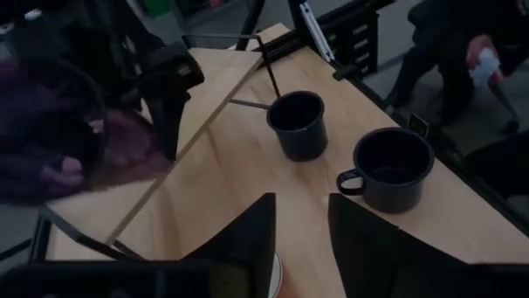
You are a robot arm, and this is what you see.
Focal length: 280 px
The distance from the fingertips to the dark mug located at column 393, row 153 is 14.5 inches.
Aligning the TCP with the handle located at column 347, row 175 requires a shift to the right.
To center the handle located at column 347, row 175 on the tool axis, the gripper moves 3.3 inches to the right and 4.1 inches down.
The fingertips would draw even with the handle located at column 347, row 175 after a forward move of 10.9 inches.
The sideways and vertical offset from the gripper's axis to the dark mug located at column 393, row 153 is 6.4 inches to the right and 3.3 inches down.
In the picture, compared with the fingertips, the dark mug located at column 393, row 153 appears higher.
